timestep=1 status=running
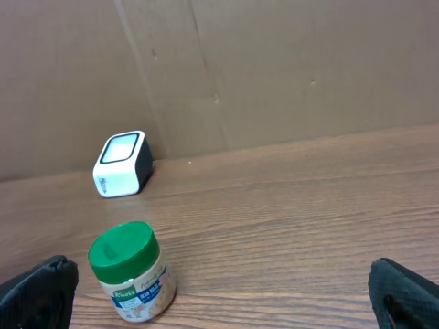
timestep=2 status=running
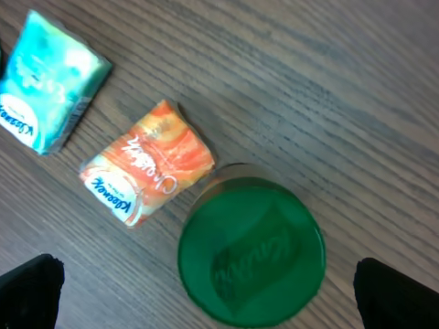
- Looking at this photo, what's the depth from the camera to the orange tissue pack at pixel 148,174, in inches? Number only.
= 7.1
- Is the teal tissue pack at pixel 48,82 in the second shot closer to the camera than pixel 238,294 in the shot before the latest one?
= Yes
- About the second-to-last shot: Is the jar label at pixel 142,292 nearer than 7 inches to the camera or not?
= No
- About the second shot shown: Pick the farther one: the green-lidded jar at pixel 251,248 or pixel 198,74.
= pixel 198,74
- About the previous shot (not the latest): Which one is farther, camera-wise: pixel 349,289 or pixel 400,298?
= pixel 349,289
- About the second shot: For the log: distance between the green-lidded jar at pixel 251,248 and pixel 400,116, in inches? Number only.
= 5.9
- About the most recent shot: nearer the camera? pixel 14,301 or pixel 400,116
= pixel 14,301
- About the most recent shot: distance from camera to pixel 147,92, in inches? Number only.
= 8.1
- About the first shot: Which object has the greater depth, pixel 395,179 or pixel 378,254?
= pixel 395,179
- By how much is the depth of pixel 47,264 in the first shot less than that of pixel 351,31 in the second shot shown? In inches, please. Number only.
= 4.5
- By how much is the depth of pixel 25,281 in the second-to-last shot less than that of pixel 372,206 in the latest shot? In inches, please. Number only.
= 5.3
